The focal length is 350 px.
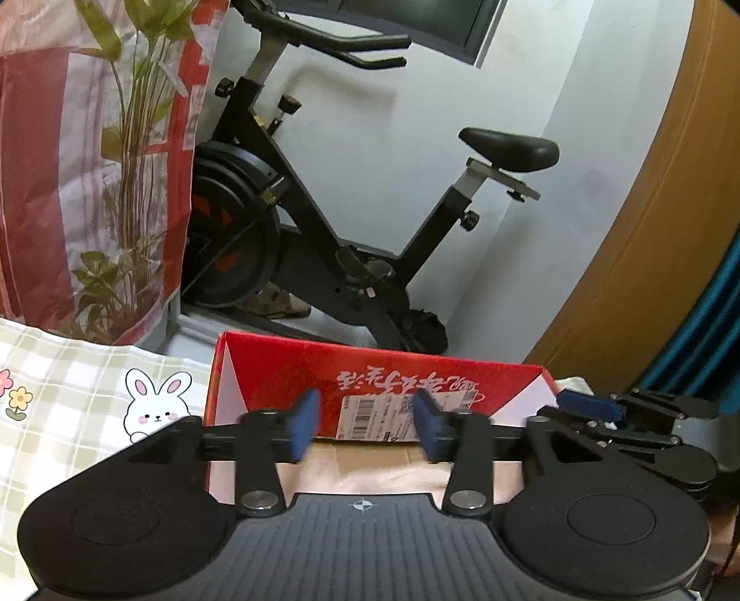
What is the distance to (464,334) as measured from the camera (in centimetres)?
110.7

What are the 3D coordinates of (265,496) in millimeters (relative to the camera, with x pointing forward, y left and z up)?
(58, 20, -38)

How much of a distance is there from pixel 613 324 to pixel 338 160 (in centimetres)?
82.6

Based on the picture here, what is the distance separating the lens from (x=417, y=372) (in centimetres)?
25.7

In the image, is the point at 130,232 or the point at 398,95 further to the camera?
the point at 398,95

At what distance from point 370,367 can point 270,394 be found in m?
0.075

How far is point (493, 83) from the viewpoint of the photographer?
2.715ft

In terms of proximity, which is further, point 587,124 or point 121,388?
point 587,124

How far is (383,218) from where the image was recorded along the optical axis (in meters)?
1.059

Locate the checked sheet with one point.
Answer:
(62, 394)

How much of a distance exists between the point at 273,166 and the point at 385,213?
39.9 cm

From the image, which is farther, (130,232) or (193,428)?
(130,232)

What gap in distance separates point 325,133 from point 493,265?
2.122 feet

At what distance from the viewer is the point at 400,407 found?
27.6 cm

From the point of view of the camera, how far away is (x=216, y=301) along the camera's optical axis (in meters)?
0.957

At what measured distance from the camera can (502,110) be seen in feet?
2.839

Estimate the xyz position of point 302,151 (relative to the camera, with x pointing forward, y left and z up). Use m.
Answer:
(0.945, 0.196, 0.437)

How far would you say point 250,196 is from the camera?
774 mm
